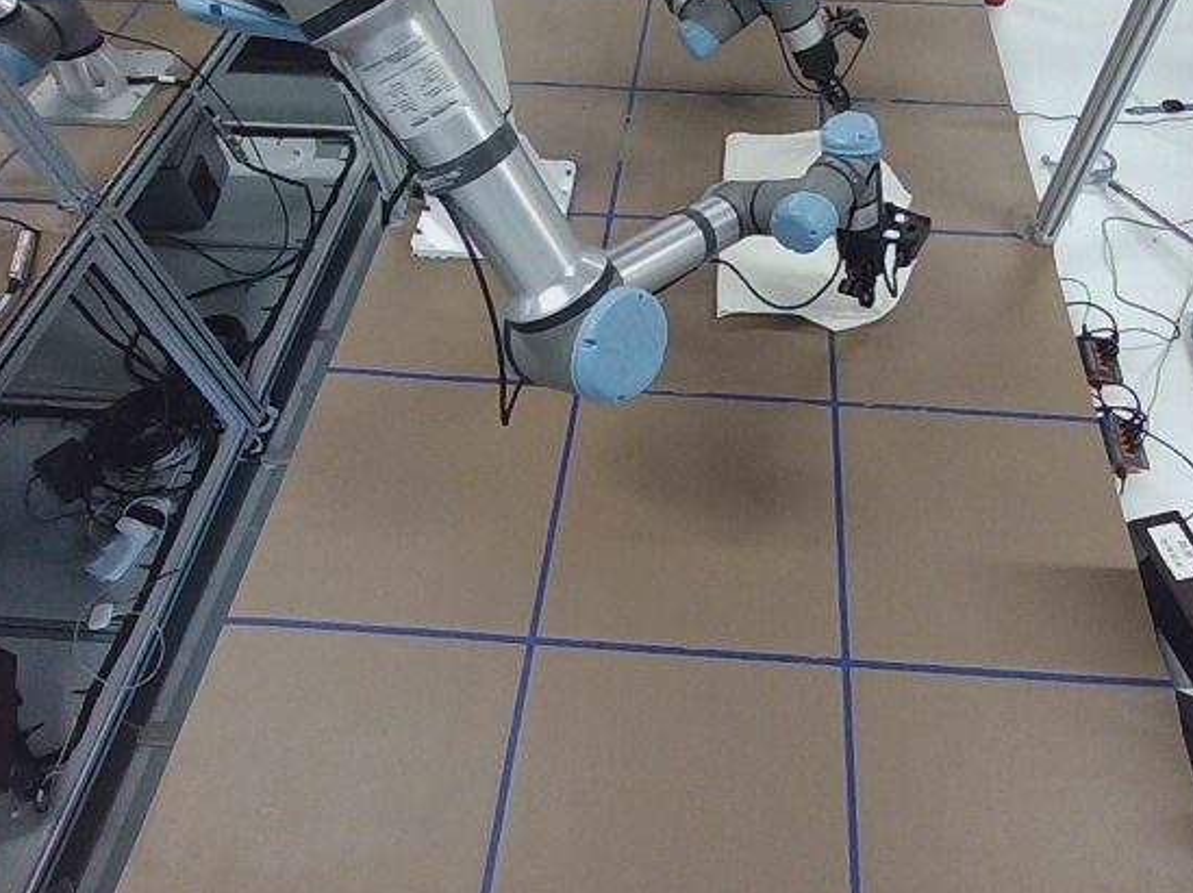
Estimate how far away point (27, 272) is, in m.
1.42
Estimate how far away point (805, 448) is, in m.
1.20
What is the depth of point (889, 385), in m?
1.26
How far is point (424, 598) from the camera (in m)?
1.06
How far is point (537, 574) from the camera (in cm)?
107.9
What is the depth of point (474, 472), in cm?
116.6
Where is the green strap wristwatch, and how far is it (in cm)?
(1165, 105), 186.6 cm
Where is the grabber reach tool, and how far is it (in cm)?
(1104, 168), 171.3 cm
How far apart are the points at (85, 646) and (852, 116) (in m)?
1.92
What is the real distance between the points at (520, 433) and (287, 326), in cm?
143.6
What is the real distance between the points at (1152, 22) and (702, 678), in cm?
106.5
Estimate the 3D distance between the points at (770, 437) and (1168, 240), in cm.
100.0
